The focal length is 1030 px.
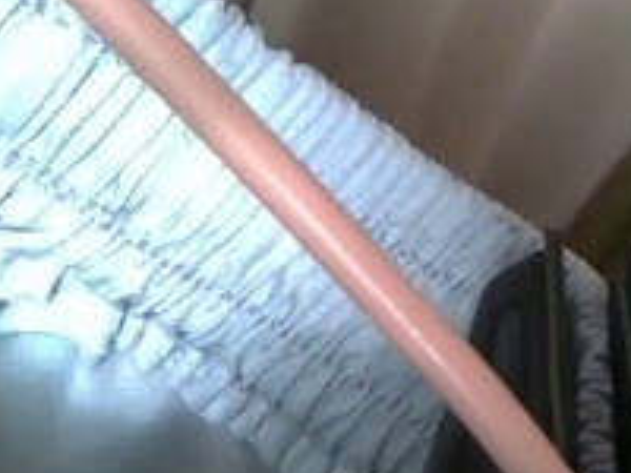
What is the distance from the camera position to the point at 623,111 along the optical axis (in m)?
0.65

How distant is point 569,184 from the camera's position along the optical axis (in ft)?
2.25

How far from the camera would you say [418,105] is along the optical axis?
713 mm

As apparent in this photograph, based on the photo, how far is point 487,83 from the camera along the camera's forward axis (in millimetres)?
669
